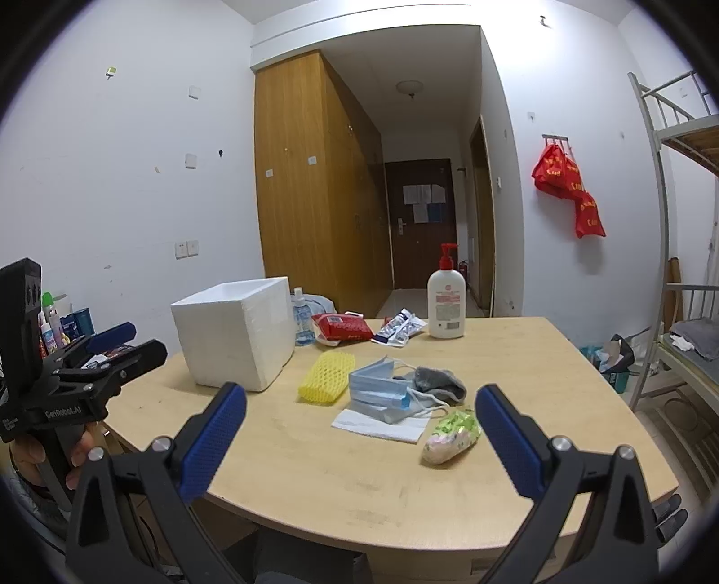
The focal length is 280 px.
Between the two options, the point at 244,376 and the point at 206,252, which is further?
the point at 206,252

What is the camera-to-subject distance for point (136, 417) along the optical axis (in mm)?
328

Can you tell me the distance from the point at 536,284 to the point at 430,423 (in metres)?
1.574

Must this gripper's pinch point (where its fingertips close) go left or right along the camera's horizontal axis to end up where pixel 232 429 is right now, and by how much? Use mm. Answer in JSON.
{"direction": "left", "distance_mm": 51}

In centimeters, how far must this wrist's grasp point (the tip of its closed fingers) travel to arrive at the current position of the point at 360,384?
24.0

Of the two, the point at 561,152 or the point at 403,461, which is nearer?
the point at 403,461

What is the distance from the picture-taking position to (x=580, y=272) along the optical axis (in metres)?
1.365

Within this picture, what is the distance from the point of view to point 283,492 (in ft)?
0.741

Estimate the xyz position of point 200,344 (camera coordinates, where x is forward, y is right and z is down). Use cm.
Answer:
(41.7, -27.6, 6.6)

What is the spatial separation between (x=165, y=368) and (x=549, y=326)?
0.926 meters

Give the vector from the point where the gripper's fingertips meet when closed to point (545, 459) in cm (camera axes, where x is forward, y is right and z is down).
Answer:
(-7.3, 5.2, 0.8)

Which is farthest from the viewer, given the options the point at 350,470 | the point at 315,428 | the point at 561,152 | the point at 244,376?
the point at 561,152

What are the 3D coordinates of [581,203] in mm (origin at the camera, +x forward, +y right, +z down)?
(1188, 1355, -629)

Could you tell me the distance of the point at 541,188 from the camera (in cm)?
127.9

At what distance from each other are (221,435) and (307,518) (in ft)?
0.614

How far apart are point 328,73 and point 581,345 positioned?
2.878 m

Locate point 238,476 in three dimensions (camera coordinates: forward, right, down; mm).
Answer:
(243, -136, 191)

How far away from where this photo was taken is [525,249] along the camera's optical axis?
4.757 ft

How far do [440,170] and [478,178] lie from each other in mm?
1267

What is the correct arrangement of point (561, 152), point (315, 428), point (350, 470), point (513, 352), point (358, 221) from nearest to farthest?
1. point (350, 470)
2. point (315, 428)
3. point (513, 352)
4. point (561, 152)
5. point (358, 221)

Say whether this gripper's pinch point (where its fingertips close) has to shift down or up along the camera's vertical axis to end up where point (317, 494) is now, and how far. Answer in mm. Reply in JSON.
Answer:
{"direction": "down", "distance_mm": 151}

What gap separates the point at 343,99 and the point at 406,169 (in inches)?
80.14

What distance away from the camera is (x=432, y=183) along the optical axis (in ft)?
12.605

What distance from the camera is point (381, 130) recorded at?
3.611 meters

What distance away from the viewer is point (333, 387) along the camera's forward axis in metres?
0.389

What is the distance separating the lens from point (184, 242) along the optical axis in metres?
1.275
